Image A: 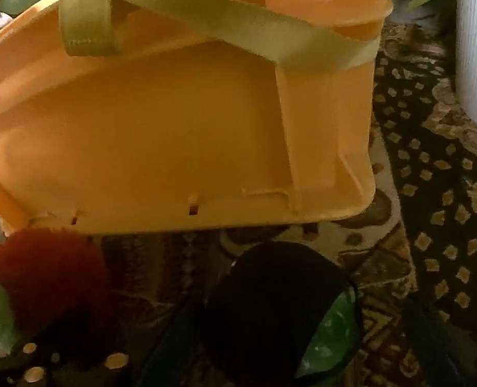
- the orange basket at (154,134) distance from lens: 14cm
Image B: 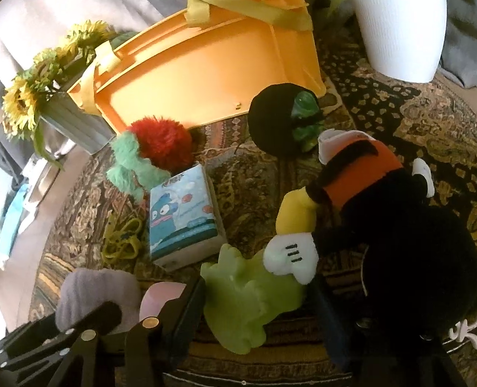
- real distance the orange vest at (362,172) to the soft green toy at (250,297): 7cm
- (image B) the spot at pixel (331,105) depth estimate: 22cm
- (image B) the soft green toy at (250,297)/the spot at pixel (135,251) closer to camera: the soft green toy at (250,297)
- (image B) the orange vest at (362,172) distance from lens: 9cm
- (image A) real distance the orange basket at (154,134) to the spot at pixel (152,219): 6cm
